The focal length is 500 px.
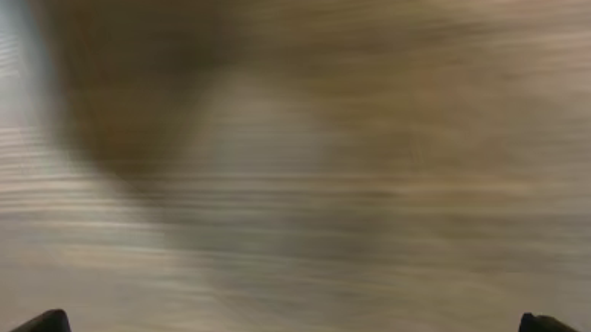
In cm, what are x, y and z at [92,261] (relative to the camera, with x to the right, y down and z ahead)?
(-9.3, 4.3, 22.8)

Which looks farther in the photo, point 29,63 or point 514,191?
point 29,63

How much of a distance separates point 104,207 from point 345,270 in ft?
0.359

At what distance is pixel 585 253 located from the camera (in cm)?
13.9

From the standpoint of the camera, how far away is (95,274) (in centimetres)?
23.0

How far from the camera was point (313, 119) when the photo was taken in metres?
0.163

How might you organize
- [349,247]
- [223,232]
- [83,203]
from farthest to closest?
[83,203]
[223,232]
[349,247]

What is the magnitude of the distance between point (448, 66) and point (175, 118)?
0.100m

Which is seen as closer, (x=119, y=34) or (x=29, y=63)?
(x=119, y=34)

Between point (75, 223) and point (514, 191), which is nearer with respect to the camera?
point (514, 191)

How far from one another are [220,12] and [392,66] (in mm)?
61

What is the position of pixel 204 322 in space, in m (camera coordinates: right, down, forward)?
(-0.038, 0.065, 0.209)

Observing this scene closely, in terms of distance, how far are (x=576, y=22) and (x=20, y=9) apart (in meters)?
0.203

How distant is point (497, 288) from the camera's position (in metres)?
0.153

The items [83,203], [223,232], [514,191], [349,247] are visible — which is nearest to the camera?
[514,191]

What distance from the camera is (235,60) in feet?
0.551

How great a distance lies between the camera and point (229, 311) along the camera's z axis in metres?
0.202

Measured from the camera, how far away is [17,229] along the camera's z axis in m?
0.245

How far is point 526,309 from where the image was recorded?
0.151 metres

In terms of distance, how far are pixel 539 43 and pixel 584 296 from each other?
0.245ft

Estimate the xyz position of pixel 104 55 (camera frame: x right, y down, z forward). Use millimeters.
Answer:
(-74, -43, 191)

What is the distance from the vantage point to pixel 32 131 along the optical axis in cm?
22.0
